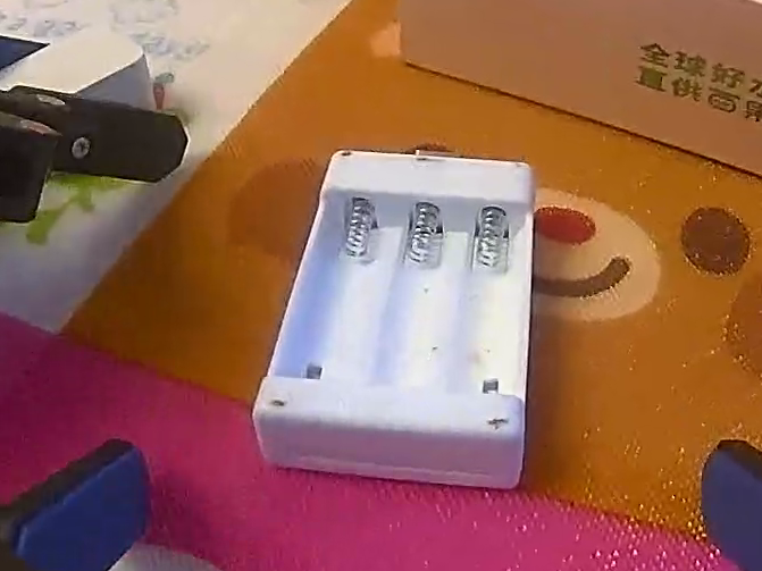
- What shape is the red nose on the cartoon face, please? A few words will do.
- A rounded oval
- Can I get the width of the white battery charger seen at (404, 315)? I need it in cm.
- About 4.8 cm
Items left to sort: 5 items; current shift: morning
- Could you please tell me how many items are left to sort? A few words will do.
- 5 items
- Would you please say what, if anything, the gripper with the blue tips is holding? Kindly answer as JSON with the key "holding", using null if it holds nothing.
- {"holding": null}
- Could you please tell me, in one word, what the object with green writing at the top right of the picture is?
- Box
